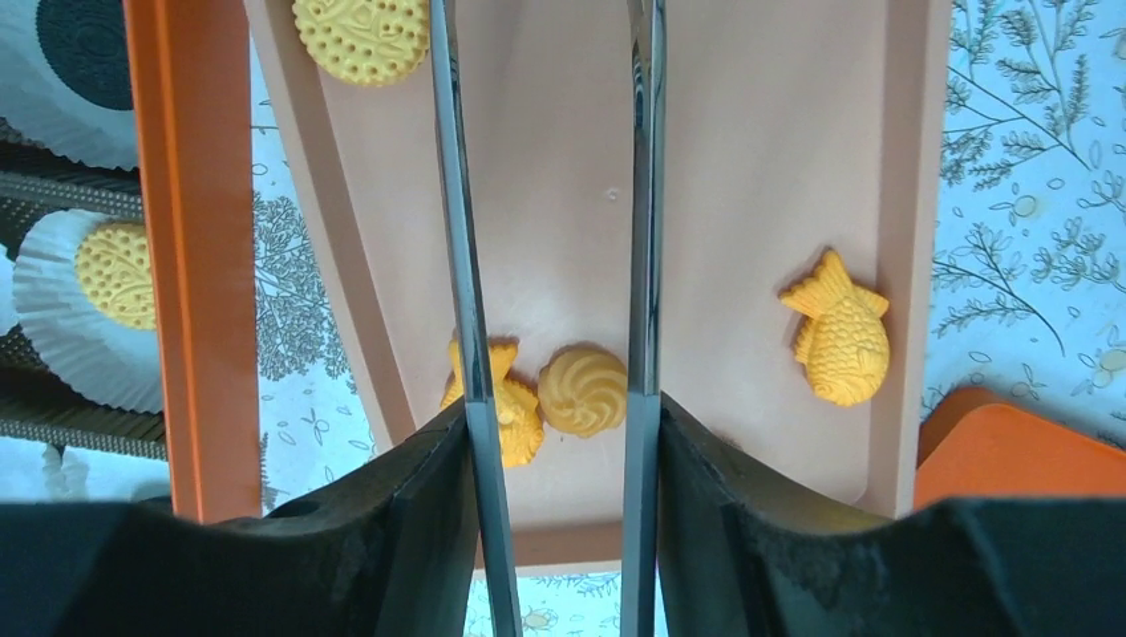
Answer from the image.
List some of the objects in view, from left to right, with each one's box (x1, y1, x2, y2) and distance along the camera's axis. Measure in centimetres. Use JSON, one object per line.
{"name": "white paper cupcake liner", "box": [0, 0, 138, 169], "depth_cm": 21.8}
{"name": "white paper cupcake liner", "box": [0, 255, 19, 336], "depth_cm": 24.8}
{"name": "dark woven basket", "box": [0, 127, 167, 459], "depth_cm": 20.2}
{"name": "white paper cupcake liner", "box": [13, 208, 163, 413], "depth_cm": 25.9}
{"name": "yellow swirl pastry", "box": [74, 222, 155, 330], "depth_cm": 23.9}
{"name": "orange plastic object", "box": [125, 0, 260, 523], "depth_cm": 18.9}
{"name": "beige tray", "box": [247, 0, 949, 571], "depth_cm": 21.6}
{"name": "yellow swirl pastry", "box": [441, 340, 544, 468], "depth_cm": 24.6}
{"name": "yellow fish-shaped pastry", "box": [441, 340, 518, 409], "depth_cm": 24.2}
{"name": "yellow swirl pastry", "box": [539, 349, 627, 438], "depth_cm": 24.2}
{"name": "yellow fish-shaped pastry", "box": [781, 249, 890, 406], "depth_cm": 22.7}
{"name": "orange plastic object", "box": [915, 389, 1126, 508], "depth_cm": 27.8}

